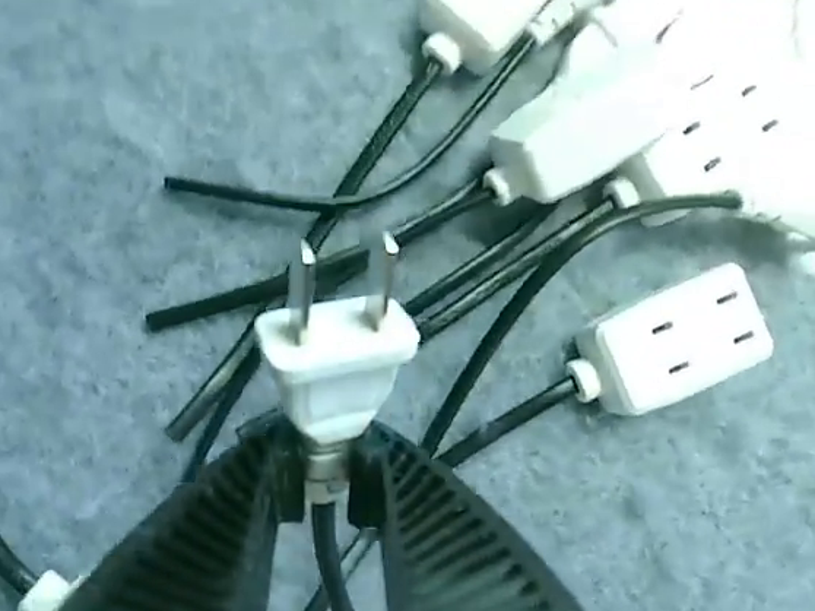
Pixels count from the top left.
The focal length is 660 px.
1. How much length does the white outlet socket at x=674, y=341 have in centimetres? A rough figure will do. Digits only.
5
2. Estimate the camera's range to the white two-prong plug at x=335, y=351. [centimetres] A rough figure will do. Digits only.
11
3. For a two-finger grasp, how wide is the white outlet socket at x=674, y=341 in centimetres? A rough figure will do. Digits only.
3
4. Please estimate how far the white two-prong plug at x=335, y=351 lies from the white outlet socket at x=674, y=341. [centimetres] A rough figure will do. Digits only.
12
